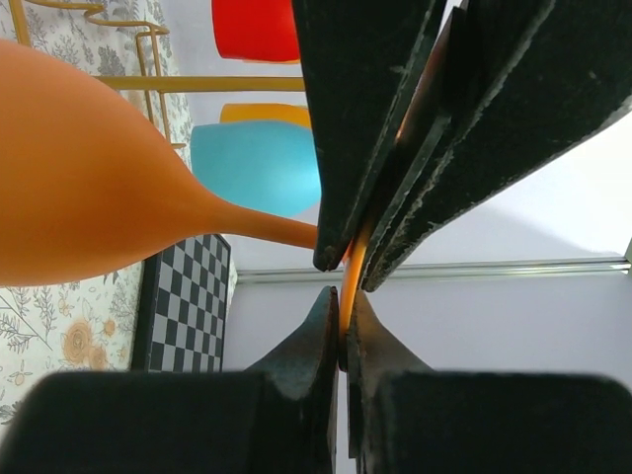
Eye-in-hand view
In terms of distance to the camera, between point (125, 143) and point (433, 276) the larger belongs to point (433, 276).
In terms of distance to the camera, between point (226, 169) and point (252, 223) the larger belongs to point (226, 169).
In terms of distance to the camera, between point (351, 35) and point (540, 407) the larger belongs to point (351, 35).
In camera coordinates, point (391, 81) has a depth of 6.5 centimetres.
